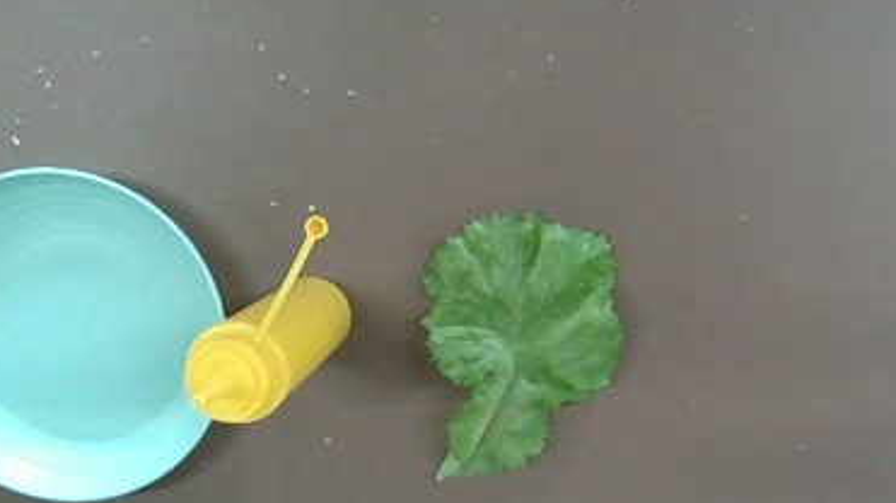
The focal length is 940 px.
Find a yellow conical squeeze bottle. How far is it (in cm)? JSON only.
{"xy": [249, 361], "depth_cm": 40.9}
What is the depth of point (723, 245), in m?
0.55
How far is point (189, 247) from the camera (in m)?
0.53
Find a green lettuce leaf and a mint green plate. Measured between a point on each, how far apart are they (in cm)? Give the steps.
Green lettuce leaf: pixel (525, 330), depth ≈ 54.7 cm
Mint green plate: pixel (51, 296), depth ≈ 55.8 cm
Difference across the image ≈ 28.5 cm
Depth difference = 55.8 − 54.7 = 1.1 cm
Straight-line distance = √(difference across the image² + depth difference²) = √(28.5² + 1.1²) = 28.5 cm
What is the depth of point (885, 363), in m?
0.56
